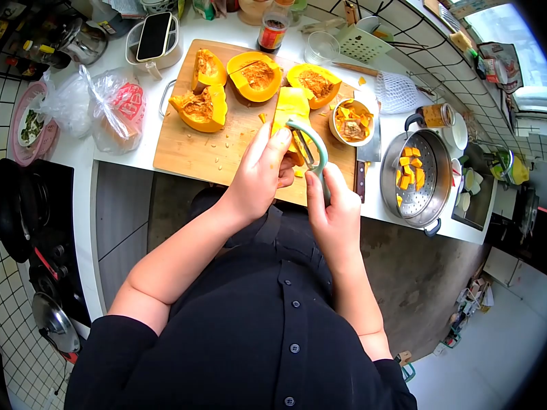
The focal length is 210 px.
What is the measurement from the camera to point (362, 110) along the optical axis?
18.15 inches

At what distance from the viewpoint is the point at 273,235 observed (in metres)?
0.38

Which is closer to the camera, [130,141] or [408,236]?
[130,141]

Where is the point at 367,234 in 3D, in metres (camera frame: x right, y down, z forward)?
(0.693, 0.213, 1.434)

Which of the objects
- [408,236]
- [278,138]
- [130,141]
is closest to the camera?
[278,138]

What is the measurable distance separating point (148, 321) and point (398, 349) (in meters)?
2.98

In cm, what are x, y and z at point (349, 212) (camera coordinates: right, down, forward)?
(8.4, 0.9, 22.1)

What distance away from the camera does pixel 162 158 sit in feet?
1.49

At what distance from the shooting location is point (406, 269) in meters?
1.57

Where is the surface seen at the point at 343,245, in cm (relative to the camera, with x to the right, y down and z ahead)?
(8.2, 4.7, 23.5)

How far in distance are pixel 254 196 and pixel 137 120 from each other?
40.1 centimetres

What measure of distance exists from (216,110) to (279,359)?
0.44m

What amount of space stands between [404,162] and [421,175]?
0.10 metres

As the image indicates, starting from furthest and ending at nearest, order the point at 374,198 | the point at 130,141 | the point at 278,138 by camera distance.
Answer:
the point at 374,198 > the point at 130,141 > the point at 278,138

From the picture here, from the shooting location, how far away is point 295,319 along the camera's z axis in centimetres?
18.8

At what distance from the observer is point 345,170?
54.9cm

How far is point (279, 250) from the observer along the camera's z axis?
0.34 metres

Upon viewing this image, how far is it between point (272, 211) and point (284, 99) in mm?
277

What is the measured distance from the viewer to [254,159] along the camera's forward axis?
0.21 metres

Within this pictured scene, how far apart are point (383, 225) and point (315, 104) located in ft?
4.19

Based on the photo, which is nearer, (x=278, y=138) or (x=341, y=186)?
(x=278, y=138)

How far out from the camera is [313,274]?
1.084 ft
